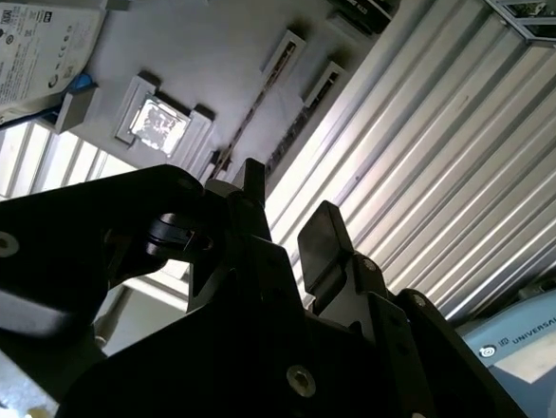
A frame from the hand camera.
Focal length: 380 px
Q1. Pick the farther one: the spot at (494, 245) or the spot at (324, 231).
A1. spot at (494, 245)

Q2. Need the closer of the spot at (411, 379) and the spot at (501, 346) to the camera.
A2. spot at (411, 379)

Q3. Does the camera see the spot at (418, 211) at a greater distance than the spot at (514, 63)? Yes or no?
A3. yes

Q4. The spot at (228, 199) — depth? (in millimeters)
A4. 113

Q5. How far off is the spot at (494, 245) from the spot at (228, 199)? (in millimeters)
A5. 333

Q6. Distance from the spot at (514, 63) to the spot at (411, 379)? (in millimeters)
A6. 295

